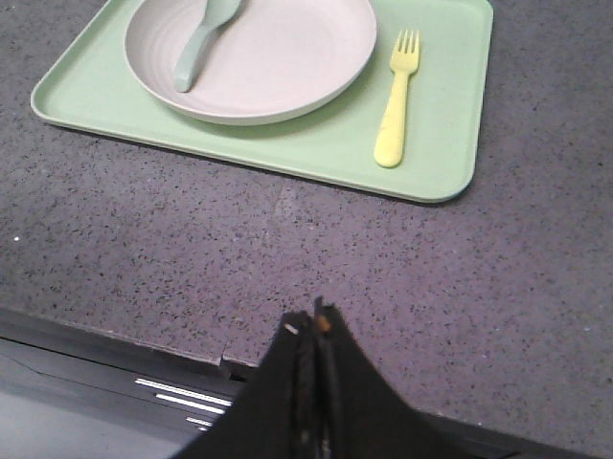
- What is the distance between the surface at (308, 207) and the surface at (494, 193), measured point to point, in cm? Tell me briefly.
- Close to 13.9 cm.
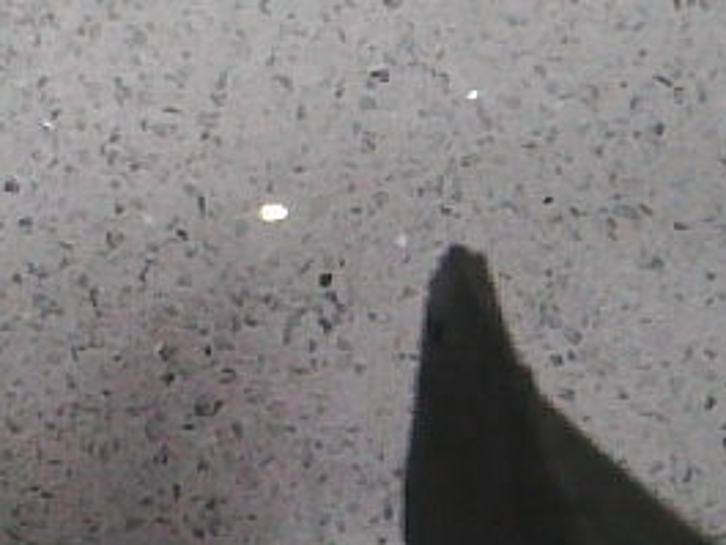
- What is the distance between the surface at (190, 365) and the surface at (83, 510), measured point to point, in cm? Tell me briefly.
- Close to 3.1 cm.
